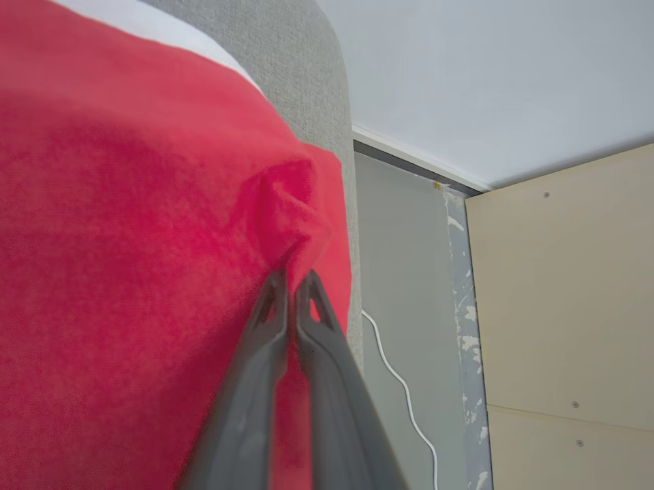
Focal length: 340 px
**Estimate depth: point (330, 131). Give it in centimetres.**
26.4

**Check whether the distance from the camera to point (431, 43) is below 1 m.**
Yes

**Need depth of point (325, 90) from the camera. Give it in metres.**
0.278

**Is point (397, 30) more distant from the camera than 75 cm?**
No

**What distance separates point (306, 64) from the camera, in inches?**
10.6

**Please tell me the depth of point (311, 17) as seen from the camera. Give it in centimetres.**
29.5

